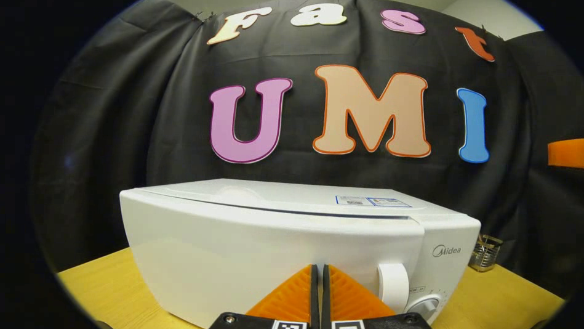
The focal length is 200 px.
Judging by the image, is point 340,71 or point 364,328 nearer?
point 364,328

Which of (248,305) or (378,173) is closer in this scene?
(248,305)

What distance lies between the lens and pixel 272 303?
0.08 m

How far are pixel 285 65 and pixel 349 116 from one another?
11.89 inches

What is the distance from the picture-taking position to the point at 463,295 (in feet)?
0.65

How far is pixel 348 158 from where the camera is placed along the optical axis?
51.4 cm

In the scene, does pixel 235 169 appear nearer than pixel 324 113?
No

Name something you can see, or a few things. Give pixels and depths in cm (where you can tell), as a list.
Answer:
- white handle (392,287): 9.6 cm
- wooden table (111,293)
- white microwave (271,247): 13.2 cm
- round knob (426,306): 10.5 cm
- holder (485,252)

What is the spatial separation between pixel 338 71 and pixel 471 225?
0.56 m

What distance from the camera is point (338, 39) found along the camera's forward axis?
0.55m

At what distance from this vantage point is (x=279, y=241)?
0.429 feet

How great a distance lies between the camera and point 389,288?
9.6cm

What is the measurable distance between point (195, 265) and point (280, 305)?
112mm

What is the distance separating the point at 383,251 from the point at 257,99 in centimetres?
60.6

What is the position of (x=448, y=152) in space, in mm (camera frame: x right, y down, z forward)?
(461, -55, 454)

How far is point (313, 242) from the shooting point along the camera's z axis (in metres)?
0.13

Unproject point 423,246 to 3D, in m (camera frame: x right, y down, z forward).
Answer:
(0.099, 0.070, 0.114)

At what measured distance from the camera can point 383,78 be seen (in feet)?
1.64
